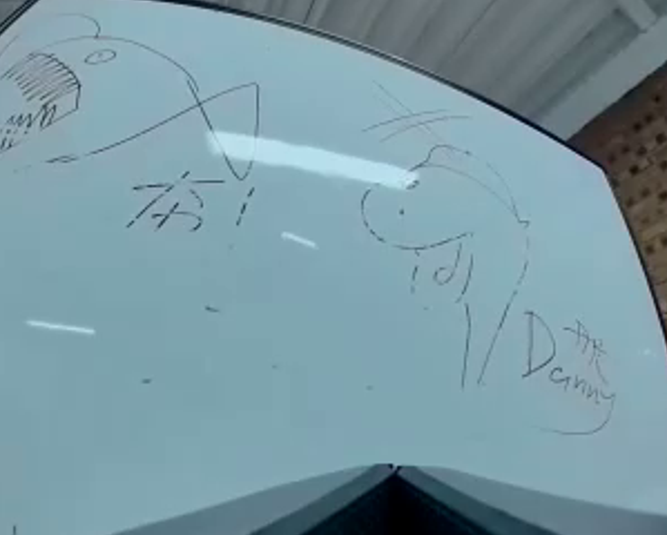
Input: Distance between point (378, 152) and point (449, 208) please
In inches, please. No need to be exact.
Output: ~4 in
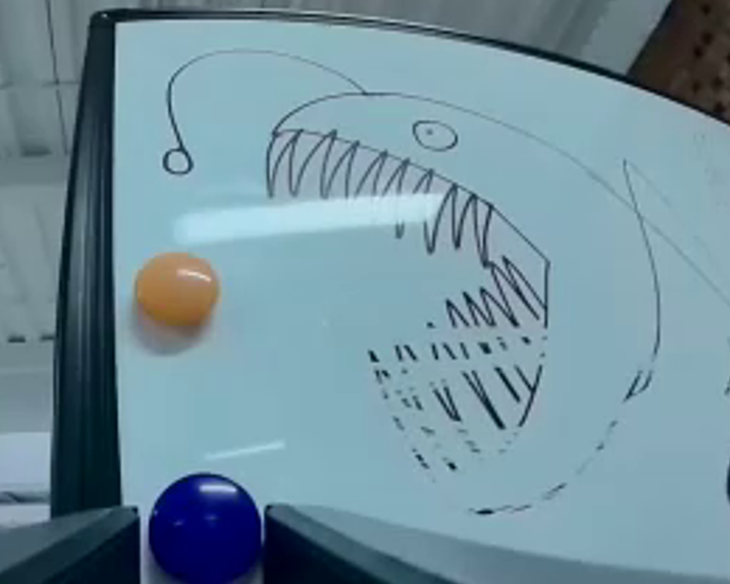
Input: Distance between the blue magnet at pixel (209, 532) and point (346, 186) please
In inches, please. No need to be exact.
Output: ~6 in
